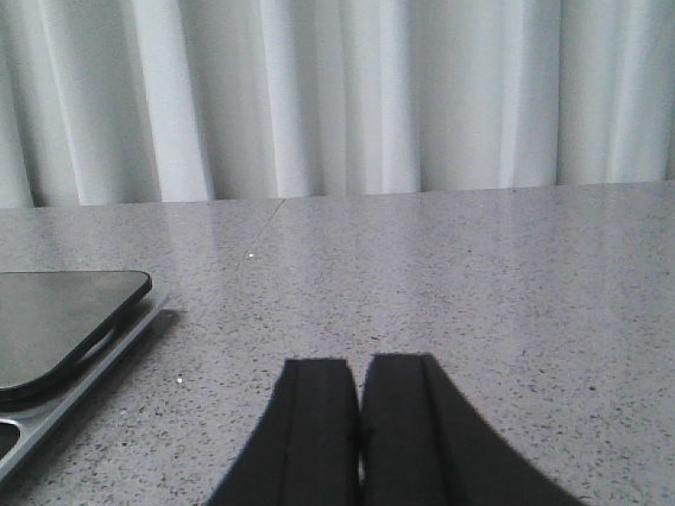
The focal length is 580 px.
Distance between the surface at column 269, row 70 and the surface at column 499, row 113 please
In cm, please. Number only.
27.6
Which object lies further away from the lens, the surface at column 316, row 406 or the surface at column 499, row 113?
surface at column 499, row 113
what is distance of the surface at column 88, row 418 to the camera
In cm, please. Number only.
31.0
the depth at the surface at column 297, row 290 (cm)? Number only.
44.7
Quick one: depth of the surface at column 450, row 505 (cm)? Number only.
7.0
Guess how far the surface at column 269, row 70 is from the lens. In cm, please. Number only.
68.0
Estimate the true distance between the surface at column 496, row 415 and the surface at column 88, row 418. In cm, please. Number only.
20.8
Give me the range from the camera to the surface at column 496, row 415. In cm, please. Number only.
28.8
